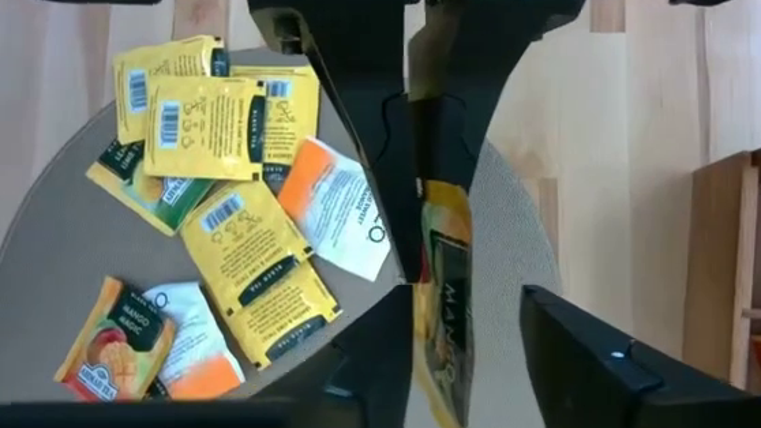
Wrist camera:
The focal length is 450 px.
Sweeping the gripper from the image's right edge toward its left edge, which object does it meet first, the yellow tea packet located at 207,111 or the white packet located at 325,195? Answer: the white packet
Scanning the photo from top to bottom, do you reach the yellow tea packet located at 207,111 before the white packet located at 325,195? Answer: yes
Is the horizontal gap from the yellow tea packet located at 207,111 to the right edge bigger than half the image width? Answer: yes
